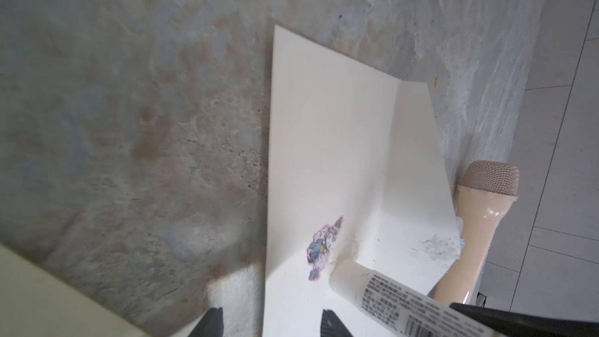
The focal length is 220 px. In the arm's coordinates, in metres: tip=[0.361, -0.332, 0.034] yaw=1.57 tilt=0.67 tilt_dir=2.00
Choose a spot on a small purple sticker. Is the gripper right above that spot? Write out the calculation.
Small purple sticker: at (318, 251)
Where the gripper would land: (244, 292)
Error right in the image ~ 0.051 m
Error up in the image ~ 0.006 m
Image right, in the arm's axes = (cos(yaw), sin(yaw)) = (cos(1.57), sin(1.57)) = (0.001, 1.000)
Image up, in the arm's axes = (-sin(yaw), cos(yaw)) = (-1.000, 0.001)
Move = error right * image right + error up * image up = 0.051 * (0.001, 1.000) + 0.006 * (-1.000, 0.001) = (-0.006, 0.051) m
Goal = tip + move = (0.361, -0.332) + (-0.006, 0.051) = (0.355, -0.281) m
Length of the move = sqrt((-0.006)**2 + 0.051**2) = 0.051 m
Lined up (within 0.02 m)? 0.051 >= 0.02, so no
